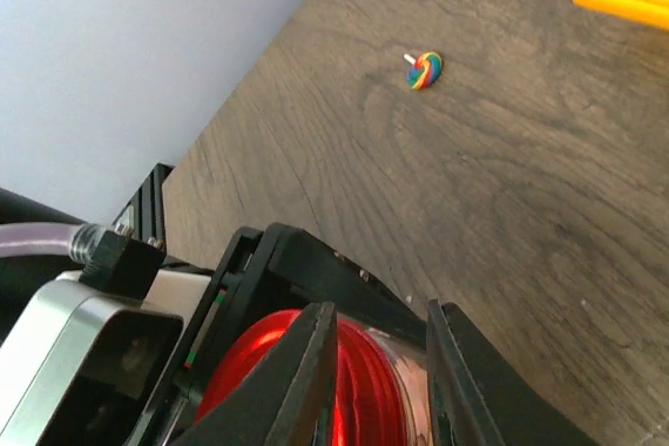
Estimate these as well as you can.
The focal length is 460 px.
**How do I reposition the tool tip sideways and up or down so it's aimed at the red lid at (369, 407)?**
Go 0.2 centimetres to the left and 1.6 centimetres down.

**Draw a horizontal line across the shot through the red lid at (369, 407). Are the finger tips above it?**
Yes.

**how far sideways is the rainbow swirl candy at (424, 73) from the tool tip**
About 2.9 centimetres to the right.

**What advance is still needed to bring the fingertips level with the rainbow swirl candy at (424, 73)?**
Approximately 23.4 centimetres.

